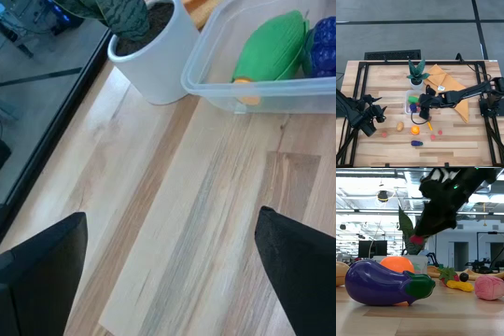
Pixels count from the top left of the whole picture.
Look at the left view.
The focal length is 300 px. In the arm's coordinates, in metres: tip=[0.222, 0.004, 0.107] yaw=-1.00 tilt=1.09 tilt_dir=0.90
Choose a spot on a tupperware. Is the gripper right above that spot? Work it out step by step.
Tupperware: pixel (297, 84)
Where the gripper would land: (262, 301)
Offset right in the image ≈ 0.065 m
Offset up in the image ≈ 0.115 m
Image right, in the arm's axes = (cos(yaw), sin(yaw)) = (cos(-1.00), sin(-1.00)) = (0.540, -0.841)
Image up, in the arm's axes = (-sin(yaw), cos(yaw)) = (0.841, 0.540)
Move = offset right × image right + offset up × image up = 0.065 × (0.540, -0.841) + 0.115 × (0.841, 0.540) = (0.132, 0.007) m
Target = tip + move = (0.222, 0.004) + (0.132, 0.007) = (0.354, 0.011) m
Distance to move = √(0.132² + 0.007²) = 0.132 m
Lined up (within 0.02 m)? 0.132 ≥ 0.02, so no
